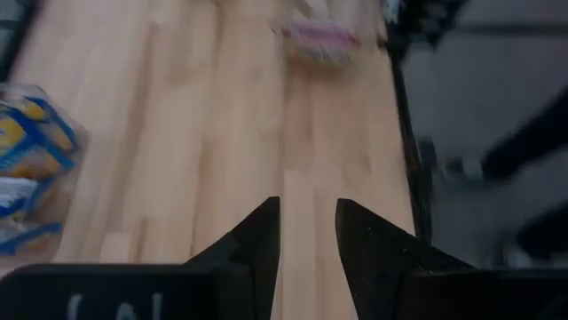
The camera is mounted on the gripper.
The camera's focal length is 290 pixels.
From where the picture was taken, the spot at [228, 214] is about 0.446 metres away.
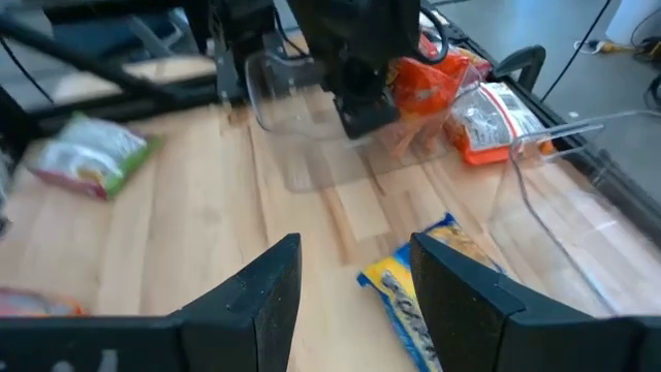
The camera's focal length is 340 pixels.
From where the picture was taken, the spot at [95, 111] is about 0.541 metres away.
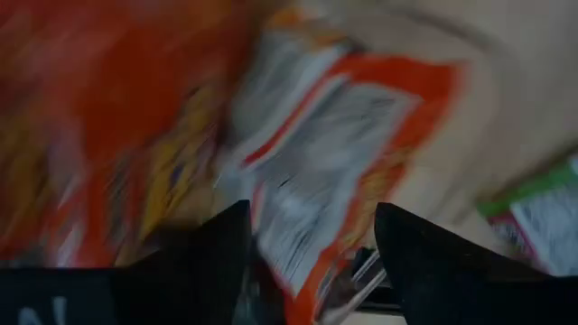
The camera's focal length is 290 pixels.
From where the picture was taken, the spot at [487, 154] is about 0.243 metres away.
